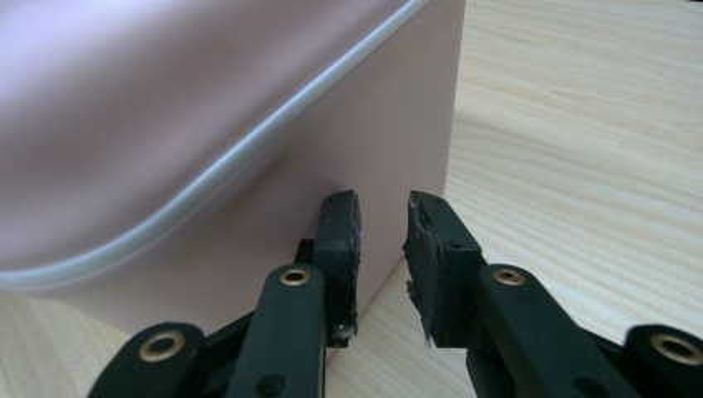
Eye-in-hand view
Tell me how far it is between the surface at (547, 63) and the surface at (148, 176). Use m. Roughly is fine. 0.30 m
How much larger is the depth of the surface at (547, 63) than that of the surface at (383, 310), in m? Roughly is fine. 0.10 m
Verify: the surface at (148, 176) has smaller depth from the camera than the surface at (355, 133). Yes
